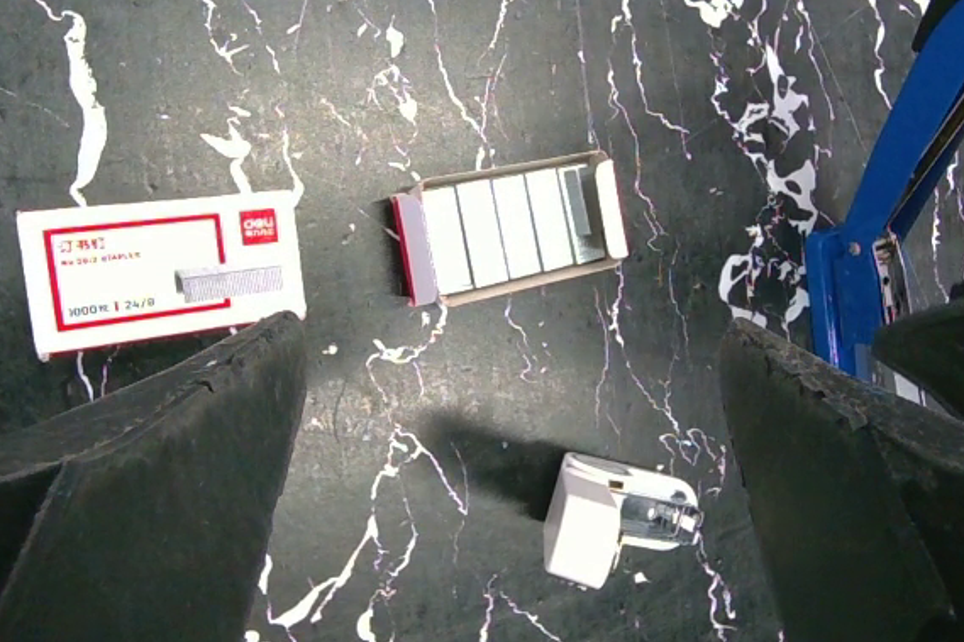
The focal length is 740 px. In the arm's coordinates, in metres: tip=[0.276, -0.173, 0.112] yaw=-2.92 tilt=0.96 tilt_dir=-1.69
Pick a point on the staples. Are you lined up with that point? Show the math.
Staples: pixel (509, 226)
Spot straight below the gripper: (384, 302)
Error right in the picture ~ 0.041 m
Error up in the picture ~ 0.026 m
Picture right, in the arm's axes = (cos(yaw), sin(yaw)) = (cos(-2.92), sin(-2.92)) = (-0.976, -0.220)
Picture up, in the arm's axes = (-sin(yaw), cos(yaw)) = (0.220, -0.976)
Move = error right * picture right + error up * picture up = 0.041 * (-0.976, -0.220) + 0.026 * (0.220, -0.976) = (-0.034, -0.034) m
Goal = tip + move = (0.276, -0.173) + (-0.034, -0.034) = (0.242, -0.207) m
Length of the move = sqrt((-0.034)**2 + (-0.034)**2) = 0.048 m
Lined up (within 0.02 m)? 0.048 >= 0.02, so no
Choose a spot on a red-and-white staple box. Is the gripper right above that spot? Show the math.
Red-and-white staple box: pixel (161, 276)
Spot straight below the gripper: (384, 302)
Error right in the picture ~ -0.066 m
Error up in the picture ~ 0.010 m
Picture right, in the arm's axes = (cos(yaw), sin(yaw)) = (cos(-2.92), sin(-2.92)) = (-0.976, -0.220)
Picture up, in the arm's axes = (-sin(yaw), cos(yaw)) = (0.220, -0.976)
Move = error right * picture right + error up * picture up = -0.066 * (-0.976, -0.220) + 0.010 * (0.220, -0.976) = (0.067, 0.005) m
Goal = tip + move = (0.276, -0.173) + (0.067, 0.005) = (0.343, -0.168) m
Length of the move = sqrt(0.067**2 + 0.005**2) = 0.067 m
Lined up (within 0.02 m)? 0.067 >= 0.02, so no
